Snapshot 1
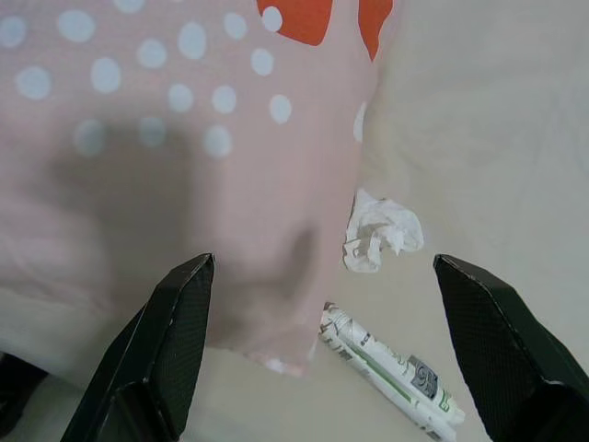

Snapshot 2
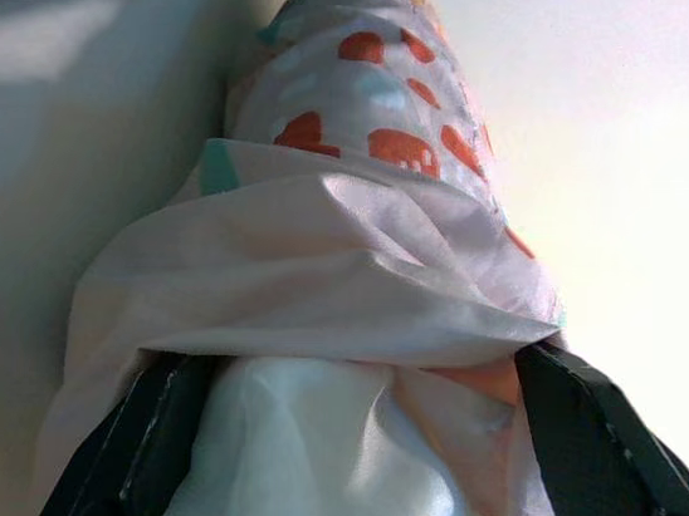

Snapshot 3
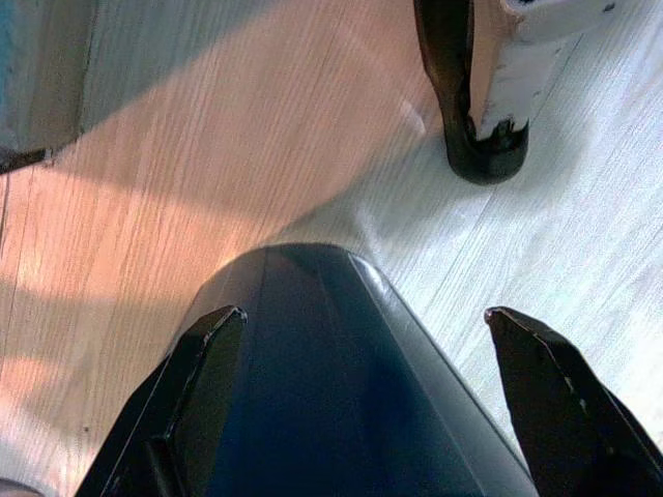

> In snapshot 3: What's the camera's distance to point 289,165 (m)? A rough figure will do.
0.46
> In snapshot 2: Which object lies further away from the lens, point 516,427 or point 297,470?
point 516,427
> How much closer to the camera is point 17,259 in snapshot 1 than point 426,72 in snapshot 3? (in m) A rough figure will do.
0.30
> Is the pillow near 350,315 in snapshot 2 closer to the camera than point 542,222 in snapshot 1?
Yep.
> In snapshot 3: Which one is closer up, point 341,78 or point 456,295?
point 341,78
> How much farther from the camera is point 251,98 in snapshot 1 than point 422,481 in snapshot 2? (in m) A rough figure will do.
0.09
